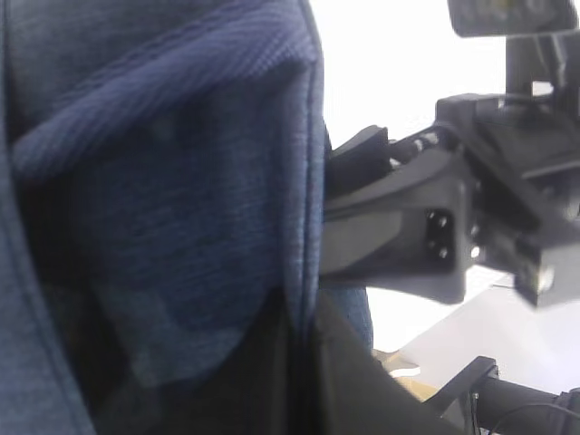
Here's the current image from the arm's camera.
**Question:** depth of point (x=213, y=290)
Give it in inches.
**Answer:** 4.5 inches

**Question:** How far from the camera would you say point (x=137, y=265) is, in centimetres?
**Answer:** 11.4 centimetres

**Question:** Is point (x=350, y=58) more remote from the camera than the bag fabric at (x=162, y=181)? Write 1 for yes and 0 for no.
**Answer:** 1

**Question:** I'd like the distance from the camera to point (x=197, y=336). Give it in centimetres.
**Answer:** 11.8 centimetres

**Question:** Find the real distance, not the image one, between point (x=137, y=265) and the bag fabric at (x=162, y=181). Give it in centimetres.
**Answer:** 2.3 centimetres

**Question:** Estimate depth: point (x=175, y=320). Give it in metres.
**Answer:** 0.118 metres

